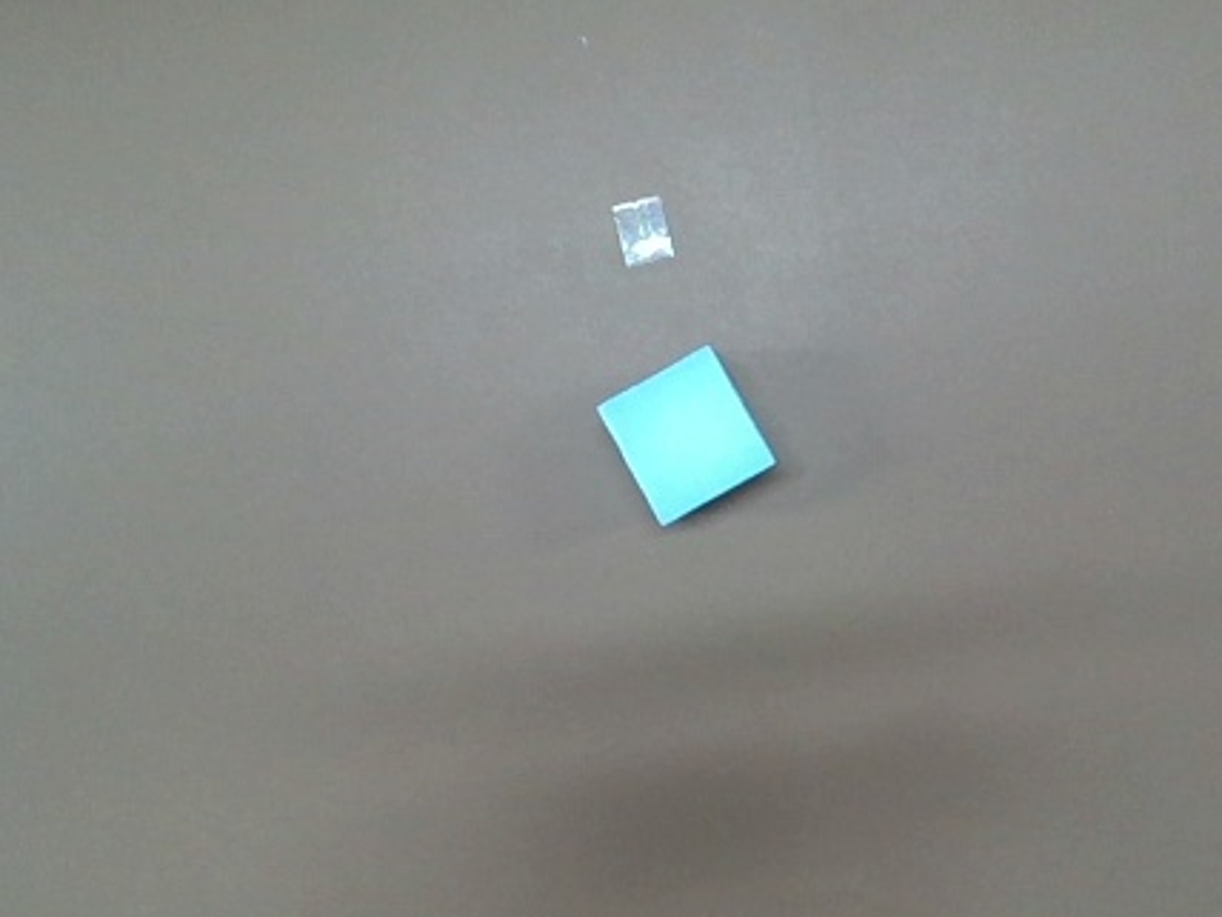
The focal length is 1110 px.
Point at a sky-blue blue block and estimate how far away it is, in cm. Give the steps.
Position in the image: (683, 429)
Edge pixels: (654, 377), (720, 497)
Size in the image = sqrt((720 - 654)^2 + (497 - 377)^2) = 137 px
Physical size ≈ 6.4 cm
Depth = focal length * physical size / size in the image = 1110 * 6.4 / 137 = 51.9 cm
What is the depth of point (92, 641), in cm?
57.4
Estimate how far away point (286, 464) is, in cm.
55.9
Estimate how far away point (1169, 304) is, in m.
0.543
